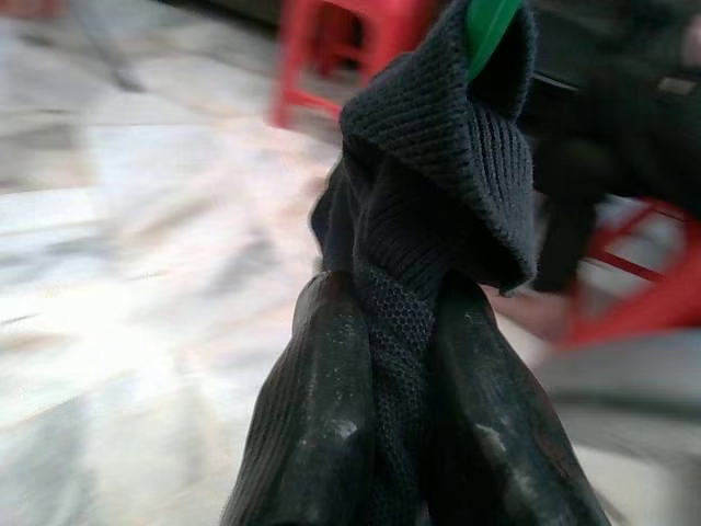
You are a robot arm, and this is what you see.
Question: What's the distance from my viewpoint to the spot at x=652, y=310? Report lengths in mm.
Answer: 856

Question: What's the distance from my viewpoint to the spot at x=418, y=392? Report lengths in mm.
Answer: 63

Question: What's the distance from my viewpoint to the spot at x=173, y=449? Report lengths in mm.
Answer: 771

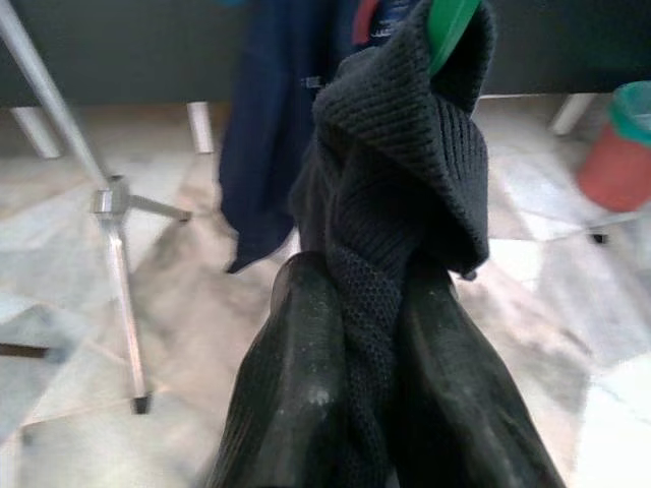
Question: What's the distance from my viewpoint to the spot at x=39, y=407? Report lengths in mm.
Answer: 697

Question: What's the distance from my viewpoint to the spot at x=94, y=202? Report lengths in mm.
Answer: 588

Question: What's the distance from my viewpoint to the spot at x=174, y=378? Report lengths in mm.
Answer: 750

